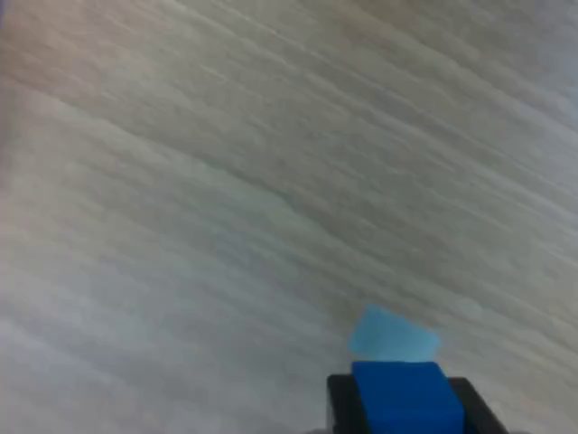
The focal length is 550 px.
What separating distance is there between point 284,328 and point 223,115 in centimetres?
7.4

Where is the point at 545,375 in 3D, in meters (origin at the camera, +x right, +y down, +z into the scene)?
(0.086, 0.052, 0.186)

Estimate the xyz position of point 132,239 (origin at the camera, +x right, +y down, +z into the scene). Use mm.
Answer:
(-51, 7, 181)

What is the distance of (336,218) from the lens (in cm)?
17.5

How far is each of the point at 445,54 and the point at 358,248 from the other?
0.207 ft

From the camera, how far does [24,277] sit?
0.188m

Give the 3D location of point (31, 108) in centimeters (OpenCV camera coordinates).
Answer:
(-7.9, -3.4, 17.1)

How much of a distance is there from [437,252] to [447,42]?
0.063m

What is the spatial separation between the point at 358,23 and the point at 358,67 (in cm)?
1.2

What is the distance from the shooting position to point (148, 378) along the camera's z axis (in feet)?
0.644

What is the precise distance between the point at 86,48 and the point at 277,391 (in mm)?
128

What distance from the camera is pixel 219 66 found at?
0.163m

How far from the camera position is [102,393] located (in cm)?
19.9

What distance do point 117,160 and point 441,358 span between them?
124 mm

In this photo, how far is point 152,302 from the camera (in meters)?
0.188

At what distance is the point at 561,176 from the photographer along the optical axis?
166 millimetres

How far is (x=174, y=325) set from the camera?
0.622 feet

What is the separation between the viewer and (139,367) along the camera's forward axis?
0.195m
